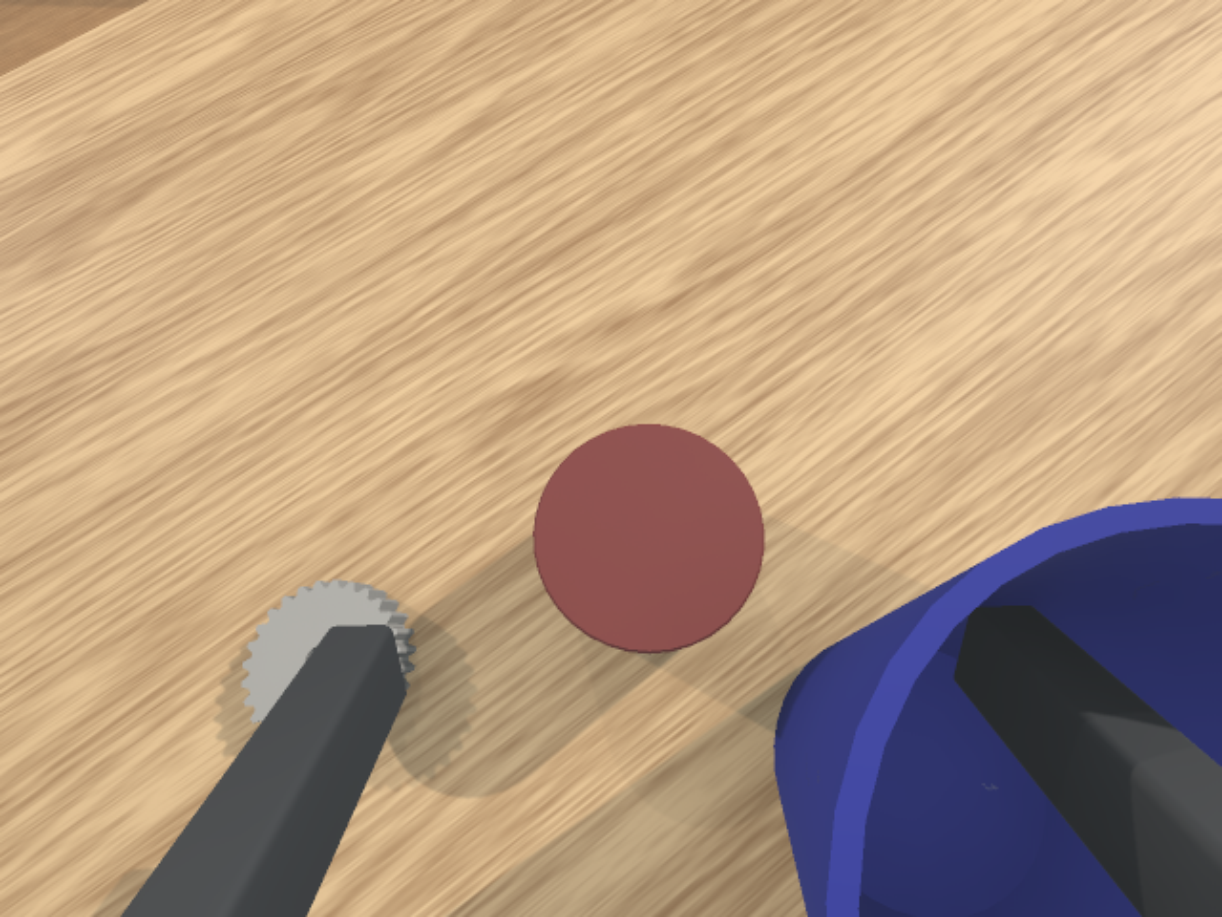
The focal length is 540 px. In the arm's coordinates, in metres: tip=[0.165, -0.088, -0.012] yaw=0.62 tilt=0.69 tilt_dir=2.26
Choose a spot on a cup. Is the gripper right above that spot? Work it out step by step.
Cup: pixel (948, 759)
Going straight down, the gripper lands at: (675, 649)
Error right in the picture ~ 0.064 m
Error up in the picture ~ -0.027 m
Picture right, in the arm's axes = (cos(yaw), sin(yaw)) = (cos(0.62), sin(0.62)) = (0.814, 0.581)
Picture up, in the arm's axes = (-sin(yaw), cos(yaw)) = (-0.581, 0.814)
Move = error right * picture right + error up * picture up = 0.064 * (0.814, 0.581) + (-0.027) * (-0.581, 0.814) = (0.068, 0.015) m
Goal = tip + move = (0.165, -0.088) + (0.068, 0.015) = (0.233, -0.073) m
Distance to move = sqrt(0.068**2 + 0.015**2) = 0.070 m
Lined up (within 0.02 m)? 0.070 >= 0.02, so no
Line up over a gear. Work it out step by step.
Gear: pixel (308, 629)
Going straight down, the gripper lands at: (675, 649)
Error right in the picture ~ -0.095 m
Error up in the picture ~ 0.006 m
Picture right, in the arm's axes = (cos(yaw), sin(yaw)) = (cos(0.62), sin(0.62)) = (0.814, 0.581)
Picture up, in the arm's axes = (-sin(yaw), cos(yaw)) = (-0.581, 0.814)
Move = error right * picture right + error up * picture up = -0.095 * (0.814, 0.581) + 0.006 * (-0.581, 0.814) = (-0.081, -0.050) m
Goal = tip + move = (0.165, -0.088) + (-0.081, -0.050) = (0.084, -0.138) m
Distance to move = sqrt((-0.081)**2 + (-0.050)**2) = 0.095 m
Lined up to begin with (within 0.02 m)? 0.095 >= 0.02, so no
